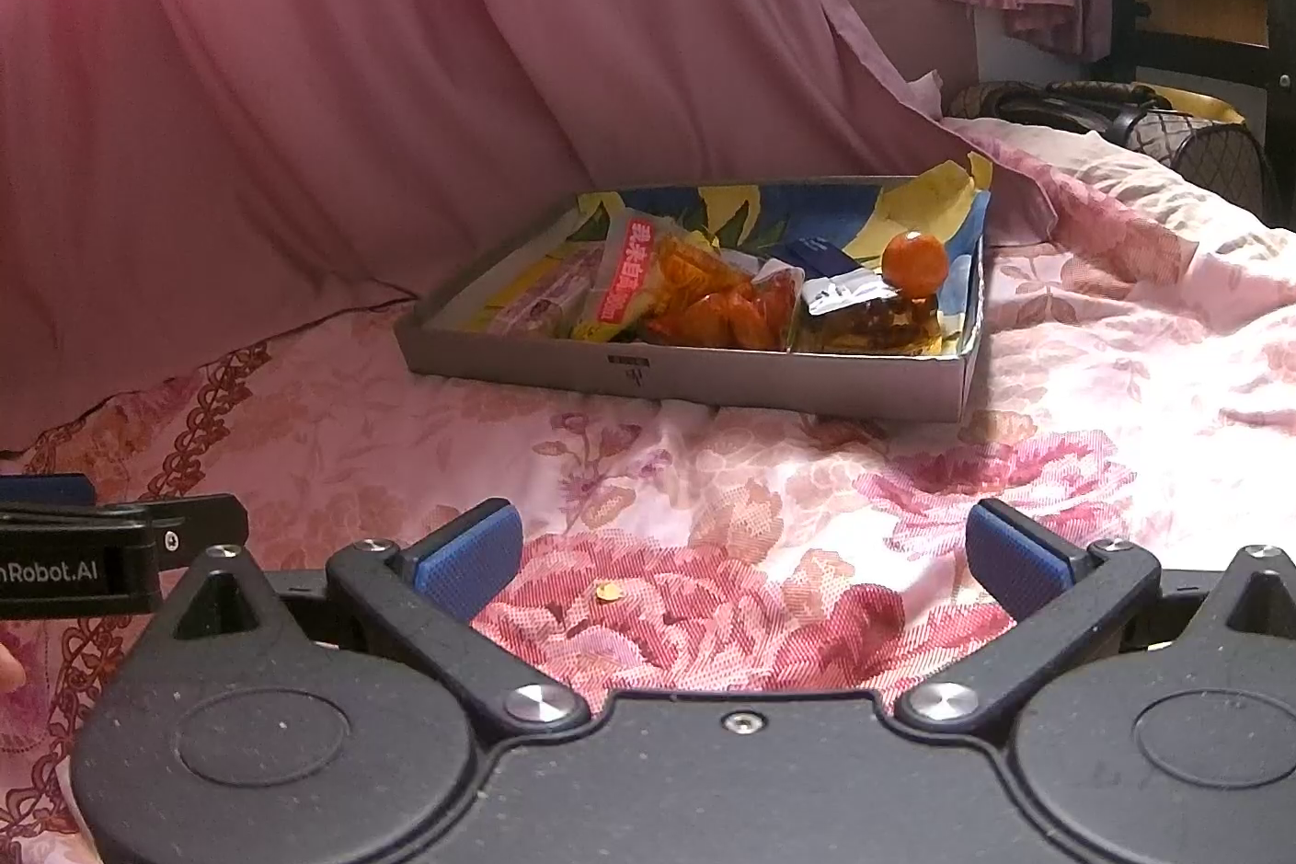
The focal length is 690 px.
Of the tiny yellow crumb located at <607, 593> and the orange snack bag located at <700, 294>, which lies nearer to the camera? the tiny yellow crumb
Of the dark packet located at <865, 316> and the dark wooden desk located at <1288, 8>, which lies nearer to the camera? the dark packet
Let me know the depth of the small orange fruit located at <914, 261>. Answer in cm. 32.7 cm
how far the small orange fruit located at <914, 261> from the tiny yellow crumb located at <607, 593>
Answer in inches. 8.2 in
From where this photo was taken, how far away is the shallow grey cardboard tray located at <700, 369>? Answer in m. 0.338 m
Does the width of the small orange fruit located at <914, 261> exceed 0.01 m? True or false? true
